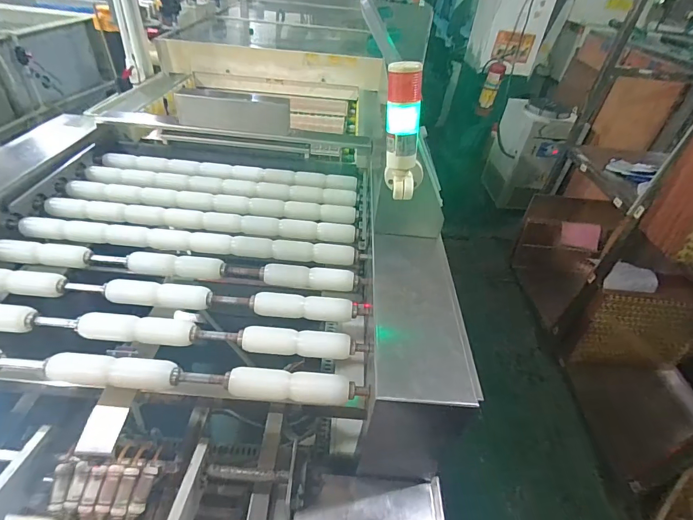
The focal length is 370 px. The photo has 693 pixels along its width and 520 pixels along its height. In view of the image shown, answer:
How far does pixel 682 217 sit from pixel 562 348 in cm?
76.8

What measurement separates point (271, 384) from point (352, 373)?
34.2 cm

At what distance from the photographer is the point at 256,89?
1.516m

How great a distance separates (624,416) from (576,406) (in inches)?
8.82

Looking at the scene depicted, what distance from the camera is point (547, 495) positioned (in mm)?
1243

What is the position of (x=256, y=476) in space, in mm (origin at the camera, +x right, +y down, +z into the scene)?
(-144, 348, 592)

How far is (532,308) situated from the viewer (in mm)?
1773

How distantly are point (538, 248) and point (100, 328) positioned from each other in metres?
1.969

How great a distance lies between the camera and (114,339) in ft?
1.992

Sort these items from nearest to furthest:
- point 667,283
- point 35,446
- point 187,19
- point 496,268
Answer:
1. point 35,446
2. point 667,283
3. point 187,19
4. point 496,268

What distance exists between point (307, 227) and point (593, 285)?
1.260 metres

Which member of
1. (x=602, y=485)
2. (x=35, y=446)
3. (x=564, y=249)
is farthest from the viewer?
(x=564, y=249)

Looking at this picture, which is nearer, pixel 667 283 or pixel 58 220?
pixel 58 220

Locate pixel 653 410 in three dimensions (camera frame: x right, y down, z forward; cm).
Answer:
(126.9, 62.2, 152.1)

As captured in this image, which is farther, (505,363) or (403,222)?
(505,363)

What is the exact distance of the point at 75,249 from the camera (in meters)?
0.736

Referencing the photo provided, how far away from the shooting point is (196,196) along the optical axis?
939mm

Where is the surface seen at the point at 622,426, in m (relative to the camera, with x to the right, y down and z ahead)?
(1.168, 0.701, 1.552)

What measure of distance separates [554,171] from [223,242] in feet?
5.487

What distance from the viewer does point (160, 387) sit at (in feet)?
1.885

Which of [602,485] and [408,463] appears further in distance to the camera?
[602,485]

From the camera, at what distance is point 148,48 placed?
1.371m

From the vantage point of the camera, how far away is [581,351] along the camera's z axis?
66.01 inches
